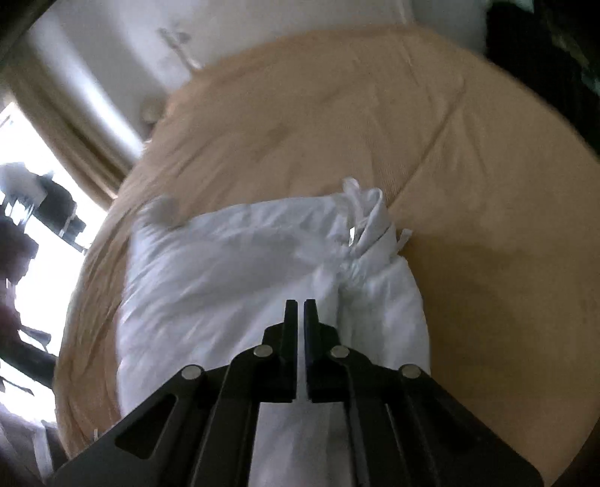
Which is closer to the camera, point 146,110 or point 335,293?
point 335,293

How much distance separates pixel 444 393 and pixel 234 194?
0.936 ft

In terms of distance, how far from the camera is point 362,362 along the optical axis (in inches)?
2.91

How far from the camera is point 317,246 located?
17.0cm

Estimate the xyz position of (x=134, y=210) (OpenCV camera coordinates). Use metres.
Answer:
(-0.320, -0.085, 0.366)

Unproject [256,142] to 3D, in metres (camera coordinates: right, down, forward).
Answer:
(-0.061, -0.168, 0.316)

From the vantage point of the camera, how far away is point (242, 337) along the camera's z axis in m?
0.146

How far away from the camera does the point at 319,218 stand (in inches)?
7.21

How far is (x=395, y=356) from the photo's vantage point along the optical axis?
11.1 cm

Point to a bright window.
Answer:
(55,275)

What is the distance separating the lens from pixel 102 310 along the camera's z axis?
0.916 feet

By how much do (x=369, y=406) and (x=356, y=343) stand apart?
0.240ft

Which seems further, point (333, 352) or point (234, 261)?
point (234, 261)

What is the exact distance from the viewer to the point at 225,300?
0.165 m

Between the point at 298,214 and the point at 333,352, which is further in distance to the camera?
the point at 298,214

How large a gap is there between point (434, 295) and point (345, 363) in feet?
0.366

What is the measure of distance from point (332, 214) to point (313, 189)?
0.058m

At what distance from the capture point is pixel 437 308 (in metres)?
0.142
